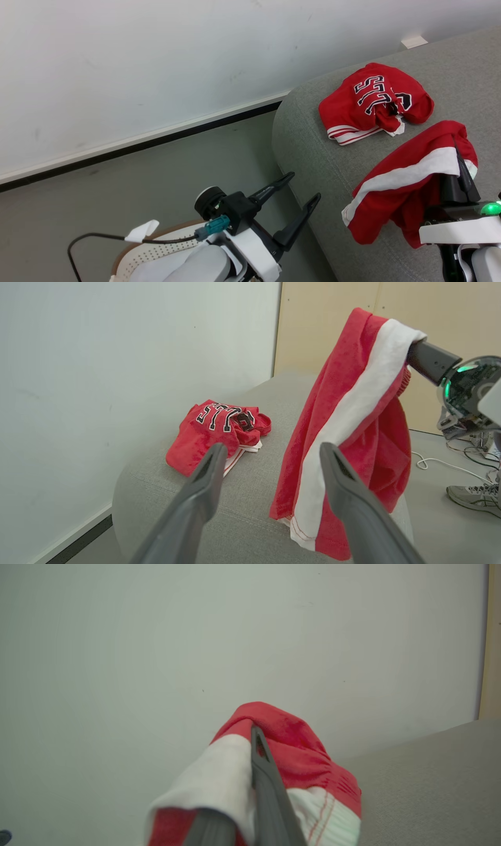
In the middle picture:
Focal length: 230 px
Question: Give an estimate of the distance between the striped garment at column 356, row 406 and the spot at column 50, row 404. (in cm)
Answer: The distance is about 61.5 cm.

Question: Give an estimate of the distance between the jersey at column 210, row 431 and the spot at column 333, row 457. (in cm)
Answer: The distance is about 33.8 cm.

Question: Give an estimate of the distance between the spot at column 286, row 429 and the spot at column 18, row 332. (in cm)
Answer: The distance is about 55.8 cm.

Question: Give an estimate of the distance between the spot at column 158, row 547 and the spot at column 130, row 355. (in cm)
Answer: The distance is about 71.4 cm.

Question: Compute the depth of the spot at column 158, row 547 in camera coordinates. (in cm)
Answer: About 6.1 cm.

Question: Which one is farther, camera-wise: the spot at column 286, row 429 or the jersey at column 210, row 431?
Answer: The spot at column 286, row 429 sits farther back.

